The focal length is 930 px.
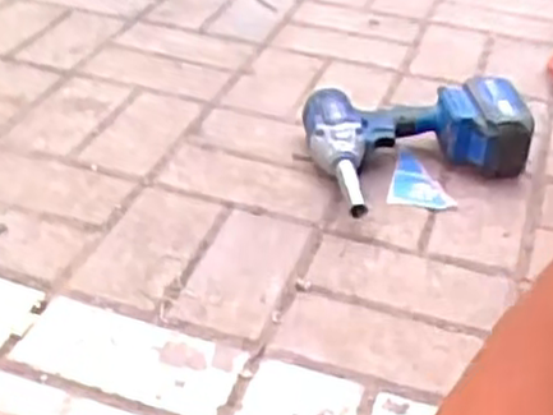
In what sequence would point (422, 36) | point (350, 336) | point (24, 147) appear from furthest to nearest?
point (422, 36) > point (24, 147) > point (350, 336)

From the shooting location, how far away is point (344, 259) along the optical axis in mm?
899

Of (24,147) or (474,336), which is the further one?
(24,147)

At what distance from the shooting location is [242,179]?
0.991 metres

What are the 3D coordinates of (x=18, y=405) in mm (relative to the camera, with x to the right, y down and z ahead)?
(-199, 153, 713)

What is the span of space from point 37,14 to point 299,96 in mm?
416

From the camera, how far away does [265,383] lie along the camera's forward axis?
75.1 cm

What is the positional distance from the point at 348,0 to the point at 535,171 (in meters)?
0.432

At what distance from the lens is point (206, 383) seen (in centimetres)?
75.6

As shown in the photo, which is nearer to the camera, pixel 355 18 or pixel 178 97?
pixel 178 97

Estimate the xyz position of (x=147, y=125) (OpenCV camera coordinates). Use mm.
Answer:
(-145, -92, 1044)

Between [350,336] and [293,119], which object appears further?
[293,119]

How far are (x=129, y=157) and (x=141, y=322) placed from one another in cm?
25.7

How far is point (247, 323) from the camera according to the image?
0.806 metres

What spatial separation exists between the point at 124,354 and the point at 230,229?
192 millimetres

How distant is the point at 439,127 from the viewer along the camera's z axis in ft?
3.376

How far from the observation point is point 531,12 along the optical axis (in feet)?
4.292

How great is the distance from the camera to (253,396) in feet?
2.416

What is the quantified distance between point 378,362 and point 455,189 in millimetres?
279

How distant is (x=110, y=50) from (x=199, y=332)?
508 millimetres

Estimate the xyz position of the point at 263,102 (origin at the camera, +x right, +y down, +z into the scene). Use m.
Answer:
(-0.015, -0.125, 1.114)

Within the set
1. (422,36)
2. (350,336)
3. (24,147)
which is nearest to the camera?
(350,336)

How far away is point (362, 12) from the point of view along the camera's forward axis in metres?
1.335
